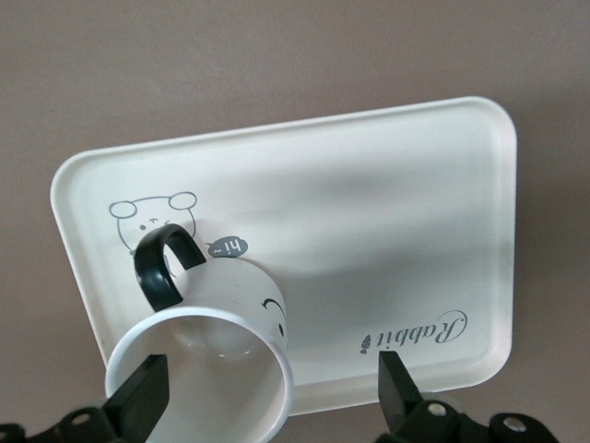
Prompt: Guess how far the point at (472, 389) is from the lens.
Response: 11.7 inches

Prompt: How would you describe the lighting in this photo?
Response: Dim and soft, with faint shadows.

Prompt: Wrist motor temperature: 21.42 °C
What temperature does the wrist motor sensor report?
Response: The wrist motor sensor reports 21.42 °C.

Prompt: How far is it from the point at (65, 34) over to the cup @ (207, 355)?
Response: 9.2 inches

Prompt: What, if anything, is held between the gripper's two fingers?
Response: Nothing is held between the gripper's fingers, which are open.

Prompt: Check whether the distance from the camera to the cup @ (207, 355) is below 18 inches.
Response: yep

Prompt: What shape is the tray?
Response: The tray is a rectangle with rounded corners.

